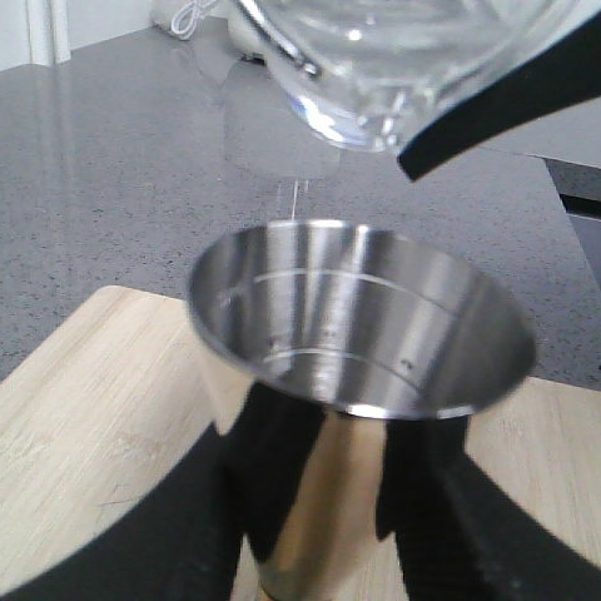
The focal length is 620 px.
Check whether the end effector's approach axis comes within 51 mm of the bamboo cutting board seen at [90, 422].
no
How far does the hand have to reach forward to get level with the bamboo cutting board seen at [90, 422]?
113 mm
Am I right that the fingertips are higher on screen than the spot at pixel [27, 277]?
no
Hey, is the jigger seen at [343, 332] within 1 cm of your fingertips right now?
no
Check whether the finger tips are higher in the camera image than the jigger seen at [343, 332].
no
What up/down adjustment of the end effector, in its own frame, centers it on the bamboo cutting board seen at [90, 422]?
down: 68 mm
